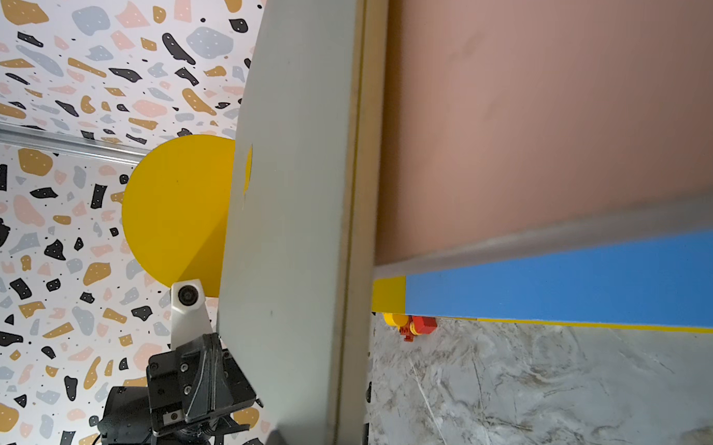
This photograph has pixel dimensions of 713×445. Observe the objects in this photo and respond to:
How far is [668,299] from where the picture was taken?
268 millimetres

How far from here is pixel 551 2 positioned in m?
0.051

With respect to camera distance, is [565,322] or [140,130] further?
[140,130]

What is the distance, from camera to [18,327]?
619mm

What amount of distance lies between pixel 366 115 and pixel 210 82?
0.511 m

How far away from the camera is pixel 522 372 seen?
511 mm

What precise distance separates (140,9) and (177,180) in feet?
0.597

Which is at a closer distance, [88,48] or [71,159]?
[88,48]

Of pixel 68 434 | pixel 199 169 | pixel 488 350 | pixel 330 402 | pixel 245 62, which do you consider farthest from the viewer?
pixel 68 434

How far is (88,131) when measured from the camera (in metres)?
0.649

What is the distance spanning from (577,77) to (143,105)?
67.2 cm

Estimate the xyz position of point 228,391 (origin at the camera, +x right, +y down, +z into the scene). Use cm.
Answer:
(-12.1, 14.9, 30.5)

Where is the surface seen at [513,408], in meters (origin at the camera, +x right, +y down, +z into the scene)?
(0.216, 0.245, 0.514)

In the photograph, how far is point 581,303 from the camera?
0.316m

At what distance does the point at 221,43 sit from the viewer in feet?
1.415

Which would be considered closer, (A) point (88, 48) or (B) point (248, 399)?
(B) point (248, 399)

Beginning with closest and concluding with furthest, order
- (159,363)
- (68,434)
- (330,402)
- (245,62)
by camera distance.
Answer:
(330,402), (159,363), (245,62), (68,434)

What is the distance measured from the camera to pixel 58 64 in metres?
0.465

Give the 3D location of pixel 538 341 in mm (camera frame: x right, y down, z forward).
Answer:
(238, 150, 499)

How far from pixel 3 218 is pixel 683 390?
108.0 cm

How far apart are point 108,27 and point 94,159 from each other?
422mm

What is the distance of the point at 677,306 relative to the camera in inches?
10.37

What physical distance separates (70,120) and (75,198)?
16.9 centimetres
